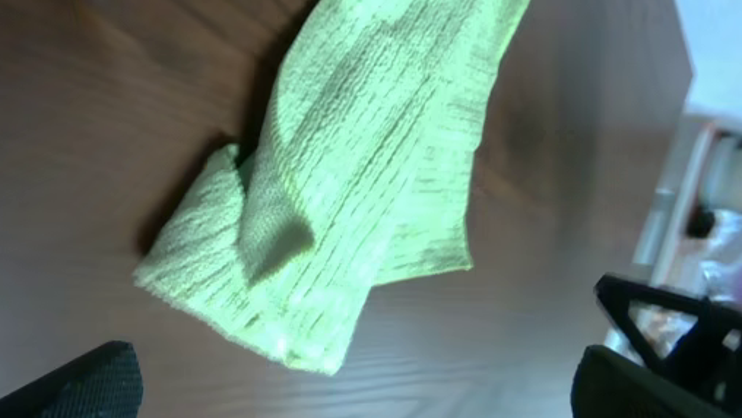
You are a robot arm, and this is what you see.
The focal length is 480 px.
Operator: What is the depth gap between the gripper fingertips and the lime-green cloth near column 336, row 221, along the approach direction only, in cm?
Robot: 13 cm
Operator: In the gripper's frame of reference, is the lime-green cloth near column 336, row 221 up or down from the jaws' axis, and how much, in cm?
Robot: down: 4 cm
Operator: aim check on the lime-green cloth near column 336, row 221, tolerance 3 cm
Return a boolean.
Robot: false
